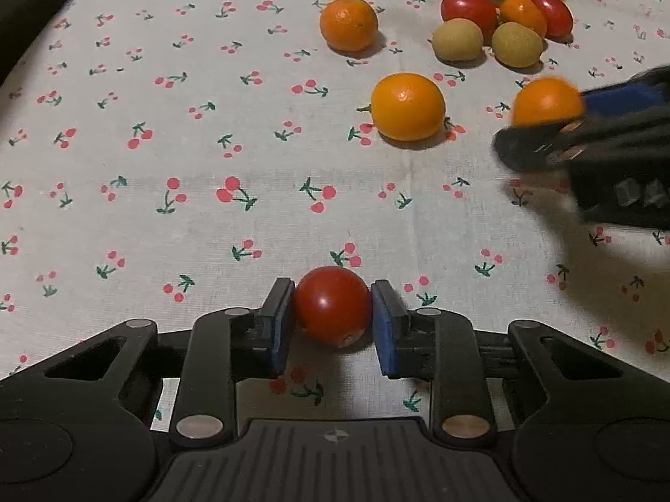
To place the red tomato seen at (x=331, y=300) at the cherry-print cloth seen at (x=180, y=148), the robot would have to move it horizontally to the left in the image.
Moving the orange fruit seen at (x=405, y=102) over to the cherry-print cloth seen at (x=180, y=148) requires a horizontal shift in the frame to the left.
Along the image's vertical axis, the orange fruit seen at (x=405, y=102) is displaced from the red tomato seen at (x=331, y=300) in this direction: up.
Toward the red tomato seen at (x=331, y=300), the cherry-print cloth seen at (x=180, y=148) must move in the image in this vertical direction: down.
